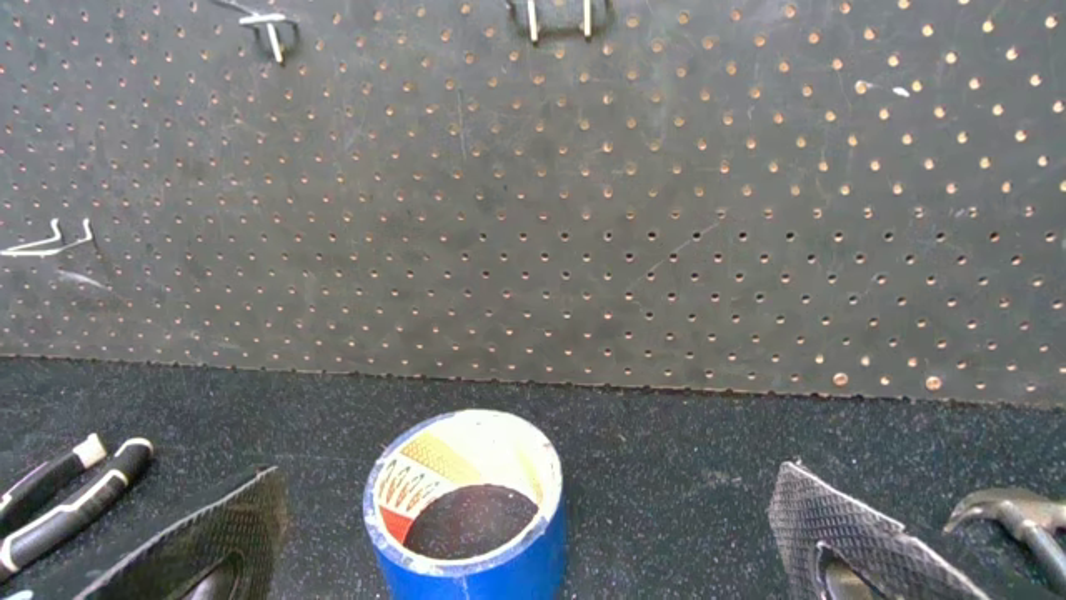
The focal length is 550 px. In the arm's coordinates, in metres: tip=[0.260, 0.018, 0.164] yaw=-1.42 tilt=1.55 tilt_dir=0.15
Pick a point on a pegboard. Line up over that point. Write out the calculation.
Pegboard: at (720, 199)
Going straight down, the gripper lands: below the image
Gap right in the image ≈ 0.102 m
Gap up in the image ≈ 0.231 m
Image right, in the arm's axes = (cos(yaw), sin(yaw)) = (cos(-1.42), sin(-1.42)) = (0.150, -0.989)
Image up, in the arm's axes = (-sin(yaw), cos(yaw)) = (0.989, 0.150)
Move = gap right * image right + gap up * image up = 0.102 * (0.150, -0.989) + 0.231 * (0.989, 0.150) = (0.244, -0.066) m
Goal = tip + move = (0.260, 0.018) + (0.244, -0.066) = (0.504, -0.048) m
Distance to move = sqrt(0.244^2 + (-0.066)^2) = 0.253 m
Lined up already (within 0.02 m)? 0.253 >= 0.02, so no
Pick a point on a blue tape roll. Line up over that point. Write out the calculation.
Blue tape roll: at (463, 444)
Going straight down, the gripper lands: below the image
Gap right in the image ≈ -0.044 m
Gap up in the image ≈ 0.130 m
Image right, in the arm's axes = (cos(yaw), sin(yaw)) = (cos(-1.42), sin(-1.42)) = (0.150, -0.989)
Image up, in the arm's axes = (-sin(yaw), cos(yaw)) = (0.989, 0.150)
Move = gap right * image right + gap up * image up = -0.044 * (0.150, -0.989) + 0.130 * (0.989, 0.150) = (0.122, 0.063) m
Goal = tip + move = (0.260, 0.018) + (0.122, 0.063) = (0.382, 0.081) m
Distance to move = sqrt(0.122^2 + 0.063^2) = 0.137 m
Lined up already (within 0.02 m)? 0.137 >= 0.02, so no
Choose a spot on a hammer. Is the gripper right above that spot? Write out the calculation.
Hammer: at (1030, 515)
Going straight down, the gripper lands: below the image
Gap right in the image ≈ 0.211 m
Gap up in the image ≈ 0.095 m
Image right, in the arm's axes = (cos(yaw), sin(yaw)) = (cos(-1.42), sin(-1.42)) = (0.150, -0.989)
Image up, in the arm's axes = (-sin(yaw), cos(yaw)) = (0.989, 0.150)
Move = gap right * image right + gap up * image up = 0.211 * (0.150, -0.989) + 0.095 * (0.989, 0.150) = (0.126, -0.194) m
Goal = tip + move = (0.260, 0.018) + (0.126, -0.194) = (0.386, -0.176) m
Distance to move = sqrt(0.126^2 + (-0.194)^2) = 0.231 m
Lined up (within 0.02 m)? 0.231 >= 0.02, so no
